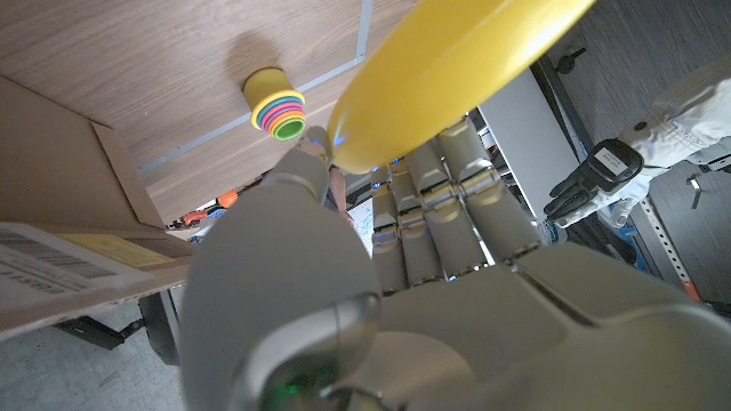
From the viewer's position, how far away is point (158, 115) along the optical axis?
332mm

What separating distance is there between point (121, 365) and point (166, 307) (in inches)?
26.85

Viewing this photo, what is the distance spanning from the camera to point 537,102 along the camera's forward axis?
1640 mm

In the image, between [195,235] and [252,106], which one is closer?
[252,106]

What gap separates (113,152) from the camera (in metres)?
0.291

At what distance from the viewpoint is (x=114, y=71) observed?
0.254m

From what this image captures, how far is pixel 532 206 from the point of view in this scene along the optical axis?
1.585 m

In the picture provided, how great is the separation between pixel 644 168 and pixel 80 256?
75.8 centimetres

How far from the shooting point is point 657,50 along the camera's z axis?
1113mm

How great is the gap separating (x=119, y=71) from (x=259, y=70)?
0.152 meters

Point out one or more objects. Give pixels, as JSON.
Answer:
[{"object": "toy banana", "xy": [458, 69]}]

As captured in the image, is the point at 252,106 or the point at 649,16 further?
the point at 649,16

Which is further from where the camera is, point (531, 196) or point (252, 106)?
point (531, 196)

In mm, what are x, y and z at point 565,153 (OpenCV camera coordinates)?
(1310, -391, 1664)

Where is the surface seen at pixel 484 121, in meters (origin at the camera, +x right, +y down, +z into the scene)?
(0.786, -0.591, 1.684)

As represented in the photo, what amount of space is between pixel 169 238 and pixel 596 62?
1.943m

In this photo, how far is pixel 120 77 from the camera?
26.2 cm

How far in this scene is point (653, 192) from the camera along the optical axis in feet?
4.612
